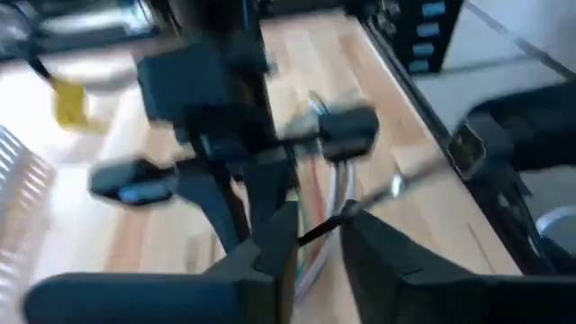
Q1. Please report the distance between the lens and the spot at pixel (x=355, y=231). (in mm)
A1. ~85 mm

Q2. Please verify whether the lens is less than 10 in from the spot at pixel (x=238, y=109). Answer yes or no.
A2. yes

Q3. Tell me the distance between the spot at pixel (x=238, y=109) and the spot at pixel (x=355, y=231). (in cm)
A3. ~10.2 cm

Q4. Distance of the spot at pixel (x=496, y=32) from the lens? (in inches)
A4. ~69.7 in

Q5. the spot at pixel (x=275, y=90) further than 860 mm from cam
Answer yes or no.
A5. no

